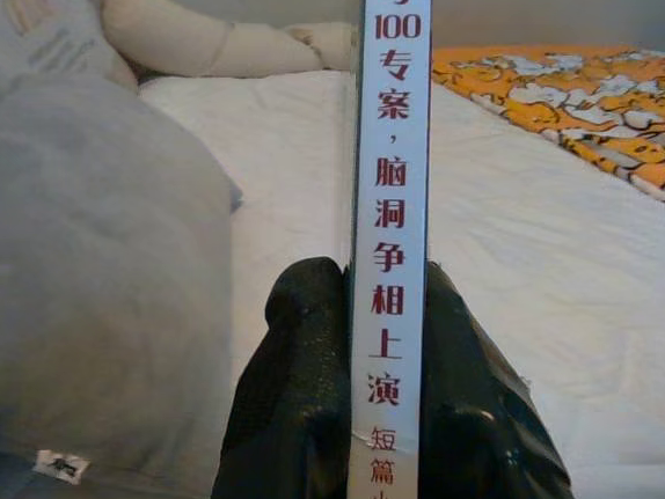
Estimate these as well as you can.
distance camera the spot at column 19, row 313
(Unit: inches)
around 8.2 inches
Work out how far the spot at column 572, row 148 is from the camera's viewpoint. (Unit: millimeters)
around 789 millimeters
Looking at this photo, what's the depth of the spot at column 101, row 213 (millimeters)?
around 273 millimeters
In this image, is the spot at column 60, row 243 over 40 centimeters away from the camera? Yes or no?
no
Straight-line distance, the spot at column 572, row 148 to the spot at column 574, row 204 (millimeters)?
around 200 millimeters
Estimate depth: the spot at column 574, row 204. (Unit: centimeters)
around 63.7 centimeters
